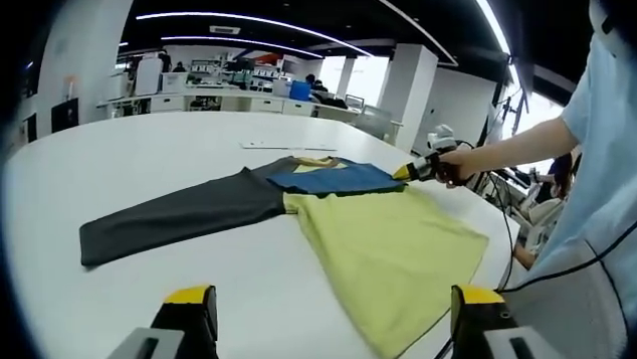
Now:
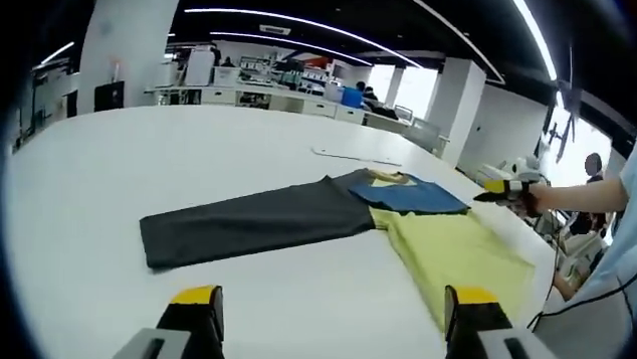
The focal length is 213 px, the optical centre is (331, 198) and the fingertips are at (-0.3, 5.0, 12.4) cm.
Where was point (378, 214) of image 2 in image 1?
[290, 199]
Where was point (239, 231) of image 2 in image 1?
[154, 227]
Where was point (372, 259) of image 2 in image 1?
[275, 244]
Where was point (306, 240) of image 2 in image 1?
[213, 229]
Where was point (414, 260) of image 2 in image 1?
[320, 241]
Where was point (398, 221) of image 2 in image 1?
[309, 204]
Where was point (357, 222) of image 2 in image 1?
[263, 209]
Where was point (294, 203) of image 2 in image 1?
[208, 196]
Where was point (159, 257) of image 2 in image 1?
[90, 257]
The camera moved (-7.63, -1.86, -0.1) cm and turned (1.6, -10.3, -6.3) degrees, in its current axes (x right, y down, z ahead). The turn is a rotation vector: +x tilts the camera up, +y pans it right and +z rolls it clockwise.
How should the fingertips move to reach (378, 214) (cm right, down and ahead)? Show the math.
Match in image 1: (290, 199)
Lens distortion: small
Corrected for the turn = (290, 199) rotated by (-1.6, 10.3, 6.3) degrees = (329, 203)
Parallax in x = 329 - 378 = -49 px
Pixels from centre = 329 - 331 = -2 px
Depth = (focal length · move right - pixels from centre · move ahead) / parallax = (213 · (-7.63) - (-2) · (-0.1)) / (-49) = (-1625.19 - 0.2) / (-49) = -1625.39 / (-49) = 33.2 cm
Right of the camera = (x - centre x) · depth / focal length = (378 - 331) · 33.2 / 213 = 7.3 cm
Down from the camera = (y - centre y) · depth / focal length = (214 - 198) · 33.2 / 213 = 2.5 cm
From the fingertips = (right, down, depth) - fingertips = (7.3, 2.5, 33.2) - (-0.3, 5.0, 12.4) = (7.6, -2.5, 20.8) cm
Would the fingertips close on that exact spot? no
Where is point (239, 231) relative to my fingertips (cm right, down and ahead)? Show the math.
Match in image 1: (154, 227)
Lens distortion: too large to triangulate
Estimated depth ≈ 22.5 cm
Right of the camera ≈ -10.6 cm
Down from the camera ≈ 3.8 cm
From the fingertips = (right, down, depth) - fingertips = (-10.6, 3.8, 22.5) - (-0.3, 5.0, 12.4) = (-10.3, -1.2, 10.1) cm
Would the fingertips close on that exact spot? no
